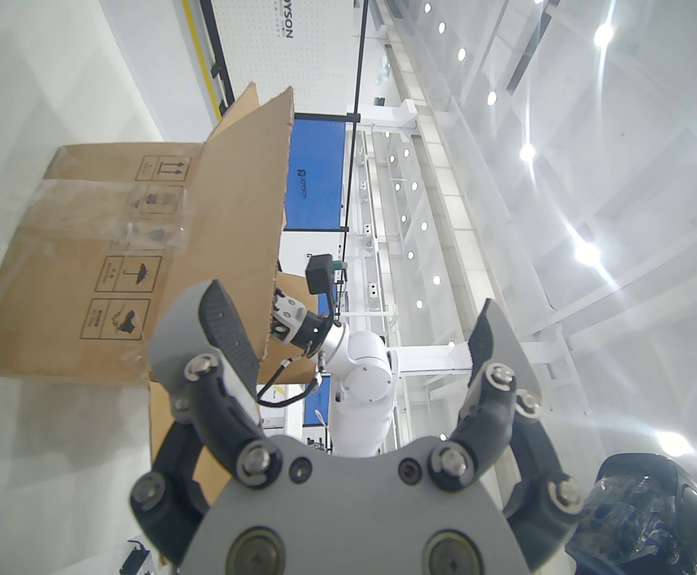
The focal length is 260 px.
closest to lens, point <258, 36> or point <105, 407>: point <105, 407>
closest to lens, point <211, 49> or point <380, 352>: point <380, 352>
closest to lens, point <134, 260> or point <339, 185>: point <134, 260>
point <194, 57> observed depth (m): 1.62
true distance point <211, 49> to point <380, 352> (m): 2.54
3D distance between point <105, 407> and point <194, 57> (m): 2.26
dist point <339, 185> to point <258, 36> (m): 1.40
